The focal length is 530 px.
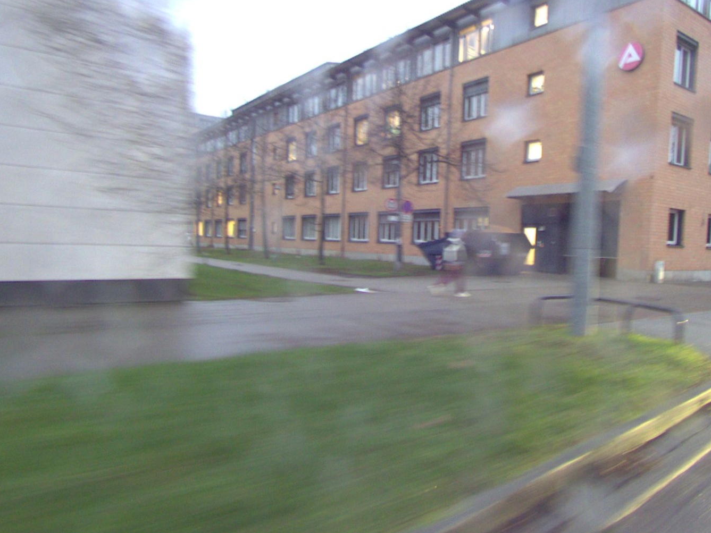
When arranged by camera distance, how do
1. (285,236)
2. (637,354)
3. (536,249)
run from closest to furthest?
(637,354), (536,249), (285,236)

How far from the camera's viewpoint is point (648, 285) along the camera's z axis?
1771cm

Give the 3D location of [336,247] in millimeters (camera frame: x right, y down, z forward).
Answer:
(-1349, -1387, 40522)

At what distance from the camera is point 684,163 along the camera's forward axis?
69.2ft

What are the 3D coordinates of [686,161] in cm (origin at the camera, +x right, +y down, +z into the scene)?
(1434, -437, 2195)

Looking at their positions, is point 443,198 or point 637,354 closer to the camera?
point 637,354

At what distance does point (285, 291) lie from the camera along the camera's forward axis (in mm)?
11997

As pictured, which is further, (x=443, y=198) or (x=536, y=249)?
(x=443, y=198)

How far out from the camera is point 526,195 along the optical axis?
25.4 metres

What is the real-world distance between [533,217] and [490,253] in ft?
16.4

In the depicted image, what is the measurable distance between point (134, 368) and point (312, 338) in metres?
4.56

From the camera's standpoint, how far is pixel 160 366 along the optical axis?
10073 millimetres

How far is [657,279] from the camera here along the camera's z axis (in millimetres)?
20418

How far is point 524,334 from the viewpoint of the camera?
22.8ft

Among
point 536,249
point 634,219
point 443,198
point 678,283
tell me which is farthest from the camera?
point 443,198

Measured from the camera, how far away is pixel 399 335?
6943mm

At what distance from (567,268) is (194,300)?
66.8 ft

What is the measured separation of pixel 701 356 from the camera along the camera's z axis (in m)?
6.06

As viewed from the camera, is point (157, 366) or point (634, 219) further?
point (634, 219)

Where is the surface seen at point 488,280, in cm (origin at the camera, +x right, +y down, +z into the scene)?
(482, 47, 1867)

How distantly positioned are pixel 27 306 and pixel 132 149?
307cm

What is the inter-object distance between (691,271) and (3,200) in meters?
24.2

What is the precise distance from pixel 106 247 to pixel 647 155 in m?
19.6
